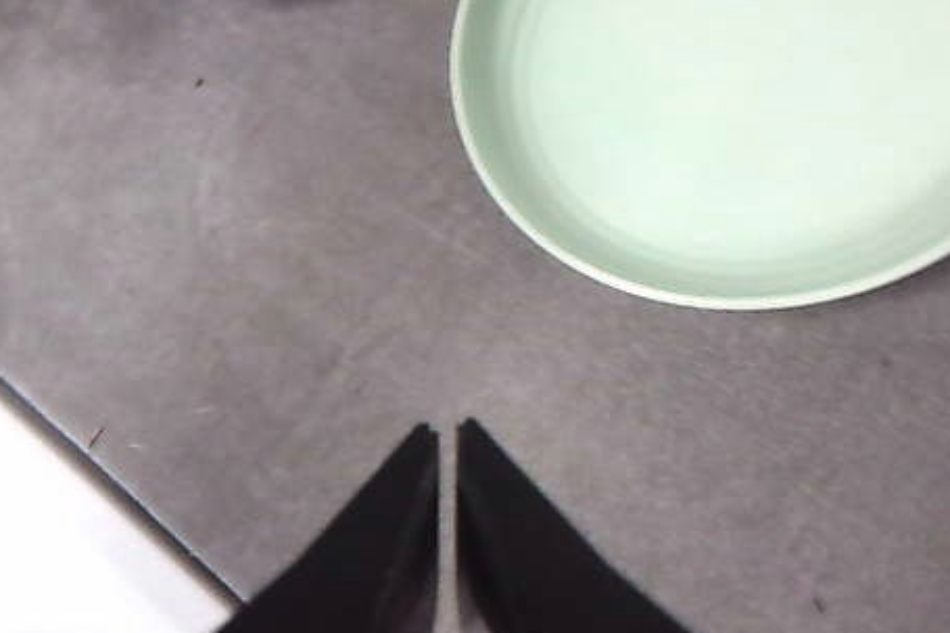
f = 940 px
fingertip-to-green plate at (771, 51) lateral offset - Right: 113 millimeters.
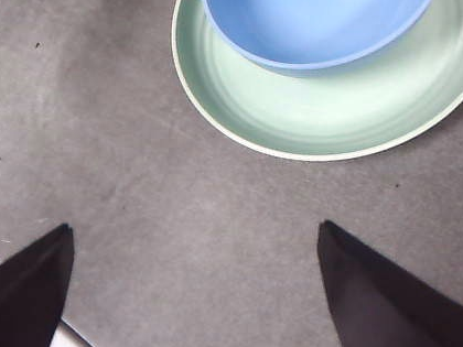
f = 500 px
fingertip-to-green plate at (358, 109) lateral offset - Right: 101 millimeters.
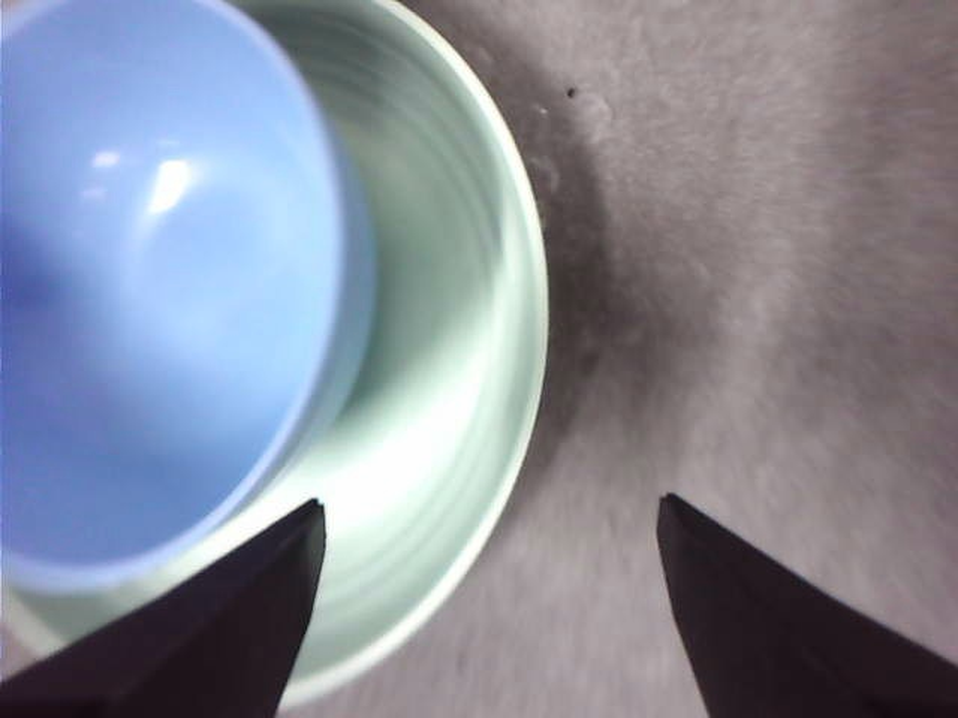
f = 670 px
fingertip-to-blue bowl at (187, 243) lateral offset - Left: 94 millimeters.
